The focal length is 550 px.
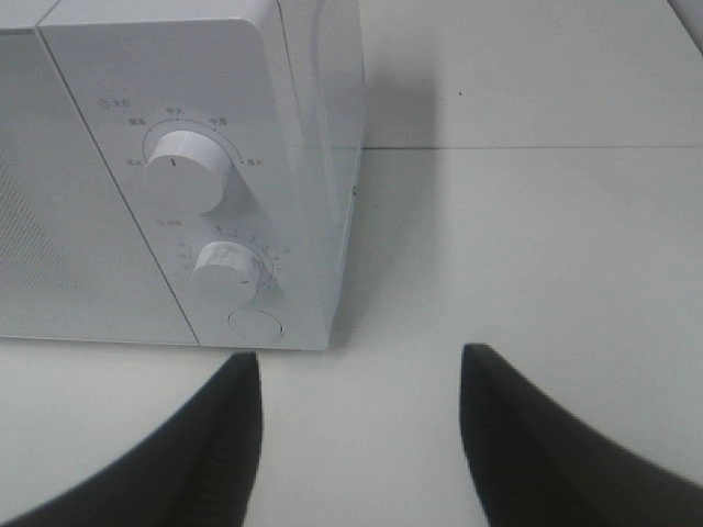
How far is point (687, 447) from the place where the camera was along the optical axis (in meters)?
0.334

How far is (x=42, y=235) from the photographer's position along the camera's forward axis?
0.318m

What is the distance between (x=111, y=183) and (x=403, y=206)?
27.4cm

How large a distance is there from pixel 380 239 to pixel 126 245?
0.218m

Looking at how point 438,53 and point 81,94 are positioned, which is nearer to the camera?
point 81,94

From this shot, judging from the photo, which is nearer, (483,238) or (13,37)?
(13,37)

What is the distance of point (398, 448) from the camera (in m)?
0.345

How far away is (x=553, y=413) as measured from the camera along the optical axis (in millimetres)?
88

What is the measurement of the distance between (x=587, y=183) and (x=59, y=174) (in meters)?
0.423

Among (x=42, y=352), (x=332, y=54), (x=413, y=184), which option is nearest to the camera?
(x=332, y=54)

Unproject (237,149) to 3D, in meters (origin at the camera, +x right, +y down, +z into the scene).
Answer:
(-0.053, -0.044, 0.257)

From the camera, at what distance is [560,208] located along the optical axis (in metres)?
0.482

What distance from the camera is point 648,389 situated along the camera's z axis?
1.186 feet

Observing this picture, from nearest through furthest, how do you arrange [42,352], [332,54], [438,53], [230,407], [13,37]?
[230,407] < [13,37] < [332,54] < [42,352] < [438,53]

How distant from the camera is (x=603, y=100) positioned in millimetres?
590

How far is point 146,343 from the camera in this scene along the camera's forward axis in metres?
0.395

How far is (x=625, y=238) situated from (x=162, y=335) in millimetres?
368

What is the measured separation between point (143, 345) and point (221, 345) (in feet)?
0.230

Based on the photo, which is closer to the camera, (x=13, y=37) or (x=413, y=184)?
(x=13, y=37)

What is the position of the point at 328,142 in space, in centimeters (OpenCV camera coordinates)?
(-1.5, -6.8, 36.2)

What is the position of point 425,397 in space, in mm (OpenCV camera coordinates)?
(49, 103, 368)

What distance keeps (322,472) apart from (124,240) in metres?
0.182

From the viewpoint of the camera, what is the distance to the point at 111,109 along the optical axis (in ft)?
0.811
